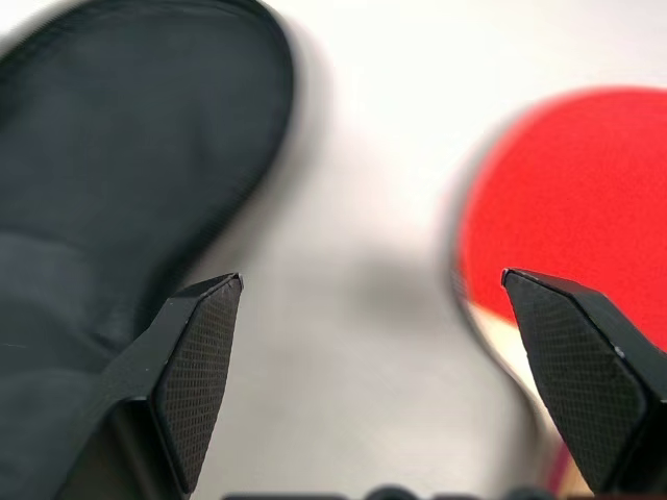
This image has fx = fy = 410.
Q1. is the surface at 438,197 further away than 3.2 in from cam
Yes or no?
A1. Yes

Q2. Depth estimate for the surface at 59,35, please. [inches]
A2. 9.3 in

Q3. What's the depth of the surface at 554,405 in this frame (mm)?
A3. 82 mm

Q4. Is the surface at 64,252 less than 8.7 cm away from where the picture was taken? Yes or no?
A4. No

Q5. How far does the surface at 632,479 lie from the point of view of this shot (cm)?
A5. 6.3 cm

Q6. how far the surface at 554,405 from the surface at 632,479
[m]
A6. 0.019 m

